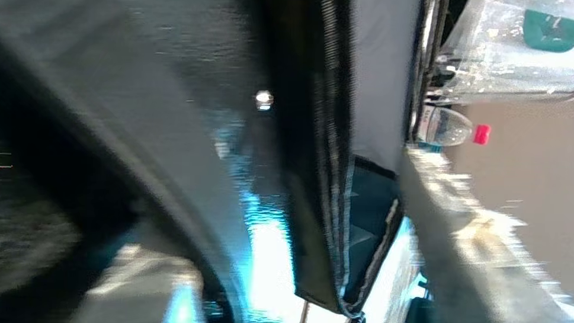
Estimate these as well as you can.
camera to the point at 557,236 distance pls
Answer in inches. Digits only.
26.5
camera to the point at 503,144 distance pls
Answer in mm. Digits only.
733
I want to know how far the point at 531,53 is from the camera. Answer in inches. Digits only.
21.6
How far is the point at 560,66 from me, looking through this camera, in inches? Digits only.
21.6
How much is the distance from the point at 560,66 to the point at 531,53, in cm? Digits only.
4.6
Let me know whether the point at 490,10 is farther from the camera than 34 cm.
yes
